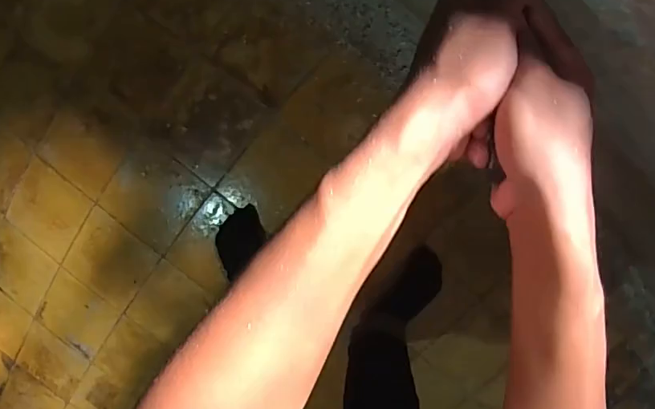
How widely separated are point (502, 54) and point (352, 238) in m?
0.124

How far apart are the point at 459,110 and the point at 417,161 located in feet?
0.112

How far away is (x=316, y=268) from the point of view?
0.779 ft

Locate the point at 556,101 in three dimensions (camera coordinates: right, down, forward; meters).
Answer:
(0.114, -0.056, 0.227)

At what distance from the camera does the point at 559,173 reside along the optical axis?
22.6cm

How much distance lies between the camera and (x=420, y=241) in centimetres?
109.8

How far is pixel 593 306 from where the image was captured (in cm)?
23.0

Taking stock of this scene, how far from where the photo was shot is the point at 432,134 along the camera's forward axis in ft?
0.796

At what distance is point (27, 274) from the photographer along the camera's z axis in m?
1.067

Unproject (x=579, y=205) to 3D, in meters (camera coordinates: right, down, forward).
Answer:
(0.127, -0.004, 0.228)

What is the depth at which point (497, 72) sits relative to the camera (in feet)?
0.780

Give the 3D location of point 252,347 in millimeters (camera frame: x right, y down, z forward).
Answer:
(-36, 68, 227)

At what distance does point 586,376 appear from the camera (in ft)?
0.758

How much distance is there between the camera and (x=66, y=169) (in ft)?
3.248
